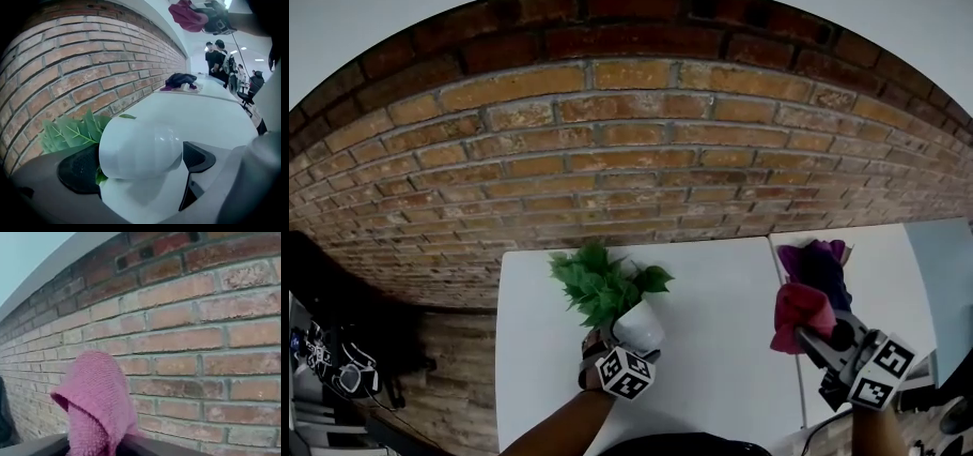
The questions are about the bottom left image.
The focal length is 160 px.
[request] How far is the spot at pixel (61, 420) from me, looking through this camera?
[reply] 27.4 inches
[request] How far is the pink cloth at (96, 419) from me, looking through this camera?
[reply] 3.1 inches
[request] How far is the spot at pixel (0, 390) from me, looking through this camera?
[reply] 44.2 inches
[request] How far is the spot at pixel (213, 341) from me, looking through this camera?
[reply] 14.5 inches
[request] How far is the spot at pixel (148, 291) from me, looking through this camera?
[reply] 16.6 inches
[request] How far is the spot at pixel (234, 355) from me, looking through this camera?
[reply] 13.8 inches
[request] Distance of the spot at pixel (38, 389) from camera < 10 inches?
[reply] No
